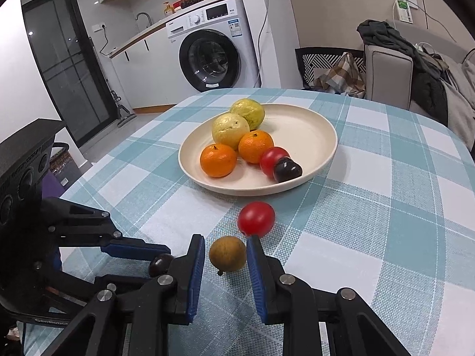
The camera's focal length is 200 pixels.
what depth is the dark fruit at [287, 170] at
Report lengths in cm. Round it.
Approximately 17 centimeters.

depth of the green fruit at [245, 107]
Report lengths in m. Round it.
Approximately 0.26 meters.

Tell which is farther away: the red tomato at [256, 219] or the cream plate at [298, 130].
The cream plate.

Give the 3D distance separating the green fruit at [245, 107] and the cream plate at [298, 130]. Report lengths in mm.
Approximately 81 millimeters.

